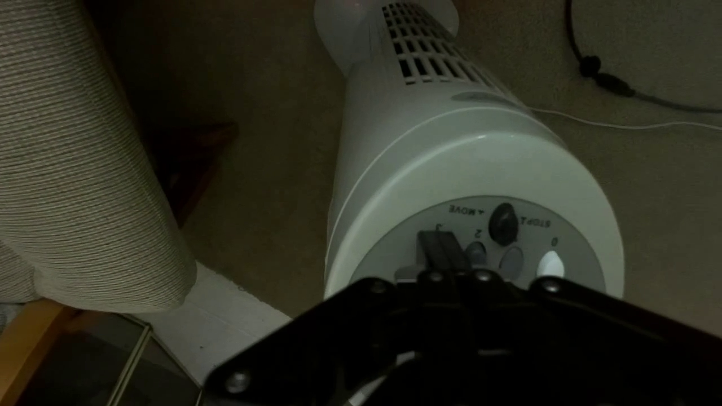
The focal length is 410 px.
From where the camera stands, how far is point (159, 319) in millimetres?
1206

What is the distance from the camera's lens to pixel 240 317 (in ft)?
3.96

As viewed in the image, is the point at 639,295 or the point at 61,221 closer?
the point at 61,221

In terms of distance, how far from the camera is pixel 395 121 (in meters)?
0.21

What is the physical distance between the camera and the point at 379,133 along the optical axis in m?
0.22

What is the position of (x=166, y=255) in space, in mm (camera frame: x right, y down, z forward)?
(-246, 63, 516)

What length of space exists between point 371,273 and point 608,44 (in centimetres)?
90.2

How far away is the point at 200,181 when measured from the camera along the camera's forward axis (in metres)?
0.84

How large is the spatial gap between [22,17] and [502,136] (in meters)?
0.43

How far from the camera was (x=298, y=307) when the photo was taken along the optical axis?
1196 millimetres

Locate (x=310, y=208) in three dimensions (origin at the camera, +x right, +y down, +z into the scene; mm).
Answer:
(-132, 7, 1029)

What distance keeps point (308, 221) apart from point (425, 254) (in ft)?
2.99

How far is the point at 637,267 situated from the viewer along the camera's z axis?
1.16 m

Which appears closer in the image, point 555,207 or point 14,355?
point 555,207

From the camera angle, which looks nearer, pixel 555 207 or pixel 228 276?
pixel 555 207

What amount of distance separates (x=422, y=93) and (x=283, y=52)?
0.69 metres

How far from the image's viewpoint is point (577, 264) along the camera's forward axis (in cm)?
18.8
